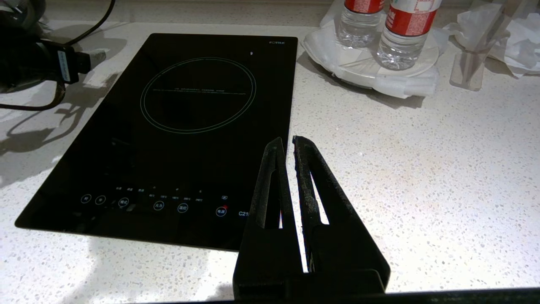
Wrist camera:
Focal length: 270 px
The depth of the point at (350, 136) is 15.1 inches.
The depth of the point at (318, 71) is 18.6 inches.
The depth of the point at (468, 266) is 10.8 inches.
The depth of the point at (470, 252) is 11.1 inches.
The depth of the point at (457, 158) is 14.0 inches.
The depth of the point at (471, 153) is 14.2 inches.
